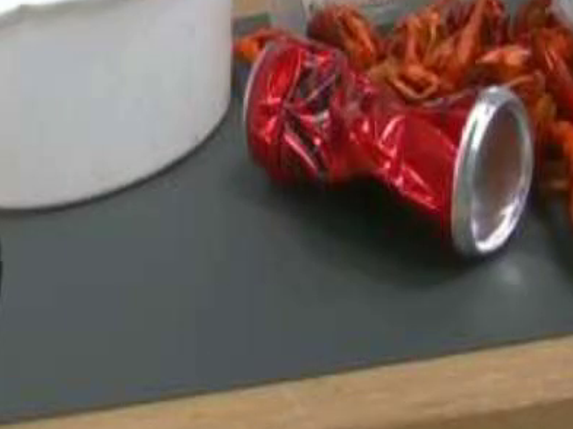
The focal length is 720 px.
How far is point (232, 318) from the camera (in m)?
0.290
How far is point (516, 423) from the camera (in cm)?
23.1
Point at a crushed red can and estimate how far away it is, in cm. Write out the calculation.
Position in the image: (320, 124)
Opposite edges: (243, 112), (530, 182)
Size in the image = √((530 − 243)² + (182 − 112)²) = 295 px
Real size ≈ 13.2 cm
Distance from the camera = focal length × real size / size in the image = 720 × 13.2 / 295 = 32.2 cm
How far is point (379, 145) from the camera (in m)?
0.288
